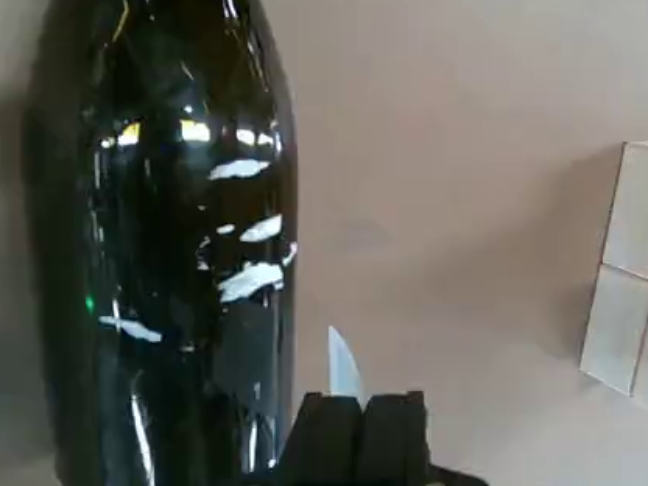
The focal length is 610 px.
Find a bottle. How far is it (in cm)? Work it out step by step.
Pixel: (159, 147)
Edges: (28, 183), (294, 174)
Size in the image = √((294 - 28)² + (183 - 174)²) = 266 px
True size ≈ 7.7 cm
Distance from the camera = focal length · true size / size in the image = 610 · 7.7 / 266 = 17.7 cm
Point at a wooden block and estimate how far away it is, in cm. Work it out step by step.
Pixel: (623, 298)
Edges: (589, 324), (643, 336)
Size in the image = √((643 - 589)² + (336 - 324)²) = 55 px
True size ≈ 4.4 cm
Distance from the camera = focal length · true size / size in the image = 610 · 4.4 / 55 = 48.8 cm
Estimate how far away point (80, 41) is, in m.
0.165
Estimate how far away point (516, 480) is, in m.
0.509
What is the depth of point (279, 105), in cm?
19.0
